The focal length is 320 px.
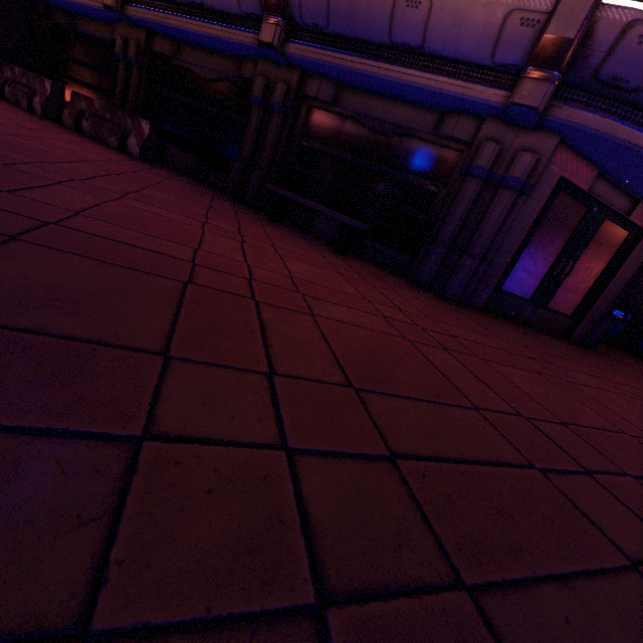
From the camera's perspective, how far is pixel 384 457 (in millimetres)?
1238

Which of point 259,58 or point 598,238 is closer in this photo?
point 598,238

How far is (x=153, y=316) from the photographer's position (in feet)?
5.02

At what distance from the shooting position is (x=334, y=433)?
4.12 ft

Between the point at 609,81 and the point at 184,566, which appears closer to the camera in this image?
the point at 184,566

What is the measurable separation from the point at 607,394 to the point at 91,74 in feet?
49.7

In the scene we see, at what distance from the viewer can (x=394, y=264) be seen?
21.7ft

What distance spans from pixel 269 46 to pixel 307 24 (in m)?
0.79

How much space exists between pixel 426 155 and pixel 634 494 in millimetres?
6140

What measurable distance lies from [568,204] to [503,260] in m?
1.53

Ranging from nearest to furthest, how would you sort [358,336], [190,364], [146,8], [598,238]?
[190,364] → [358,336] → [598,238] → [146,8]

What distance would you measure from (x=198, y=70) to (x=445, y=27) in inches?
251

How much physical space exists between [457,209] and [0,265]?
6.03 meters

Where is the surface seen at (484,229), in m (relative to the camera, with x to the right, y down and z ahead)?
(2.84, -1.60, 5.59)

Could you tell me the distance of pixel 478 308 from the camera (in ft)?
20.4

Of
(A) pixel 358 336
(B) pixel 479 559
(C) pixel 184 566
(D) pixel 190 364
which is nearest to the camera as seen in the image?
(C) pixel 184 566

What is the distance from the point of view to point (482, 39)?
4641 mm

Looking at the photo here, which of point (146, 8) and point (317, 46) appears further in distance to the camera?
point (146, 8)

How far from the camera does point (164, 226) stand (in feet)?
10.1

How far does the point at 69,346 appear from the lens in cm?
114

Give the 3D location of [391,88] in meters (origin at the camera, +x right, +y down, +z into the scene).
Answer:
(1.26, -4.19, 5.79)

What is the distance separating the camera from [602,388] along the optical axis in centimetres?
395

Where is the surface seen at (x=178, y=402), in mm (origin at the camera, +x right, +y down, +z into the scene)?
(-488, 276, 1096)
